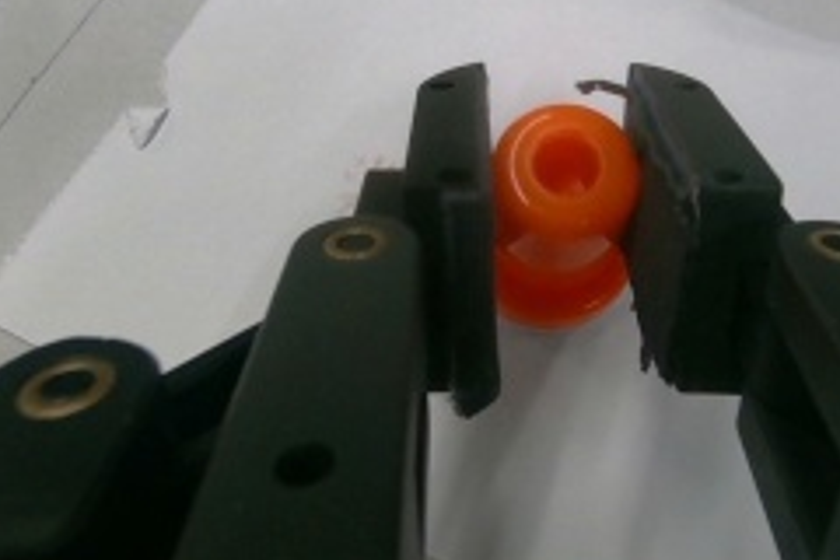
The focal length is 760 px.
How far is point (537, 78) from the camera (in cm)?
13.2
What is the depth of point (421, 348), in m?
0.070
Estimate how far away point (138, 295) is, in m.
0.116
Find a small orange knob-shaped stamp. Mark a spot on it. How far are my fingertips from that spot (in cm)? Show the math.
Where the fingertips would meet: pixel (537, 173), depth ~ 10.8 cm
Small orange knob-shaped stamp: pixel (561, 155), depth ~ 10.3 cm
Forward = object depth - fingertip depth = 10.3 - 10.8 = -0.5 cm
Right of the fingertips ~ 0.3 cm
Down from the fingertips ~ -0.2 cm
Straight-line distance = sqrt(forward**2 + right**2 + down**2) = sqrt((-0.5)**2 + 0.3**2 + (-0.2)**2) = 0.6 cm
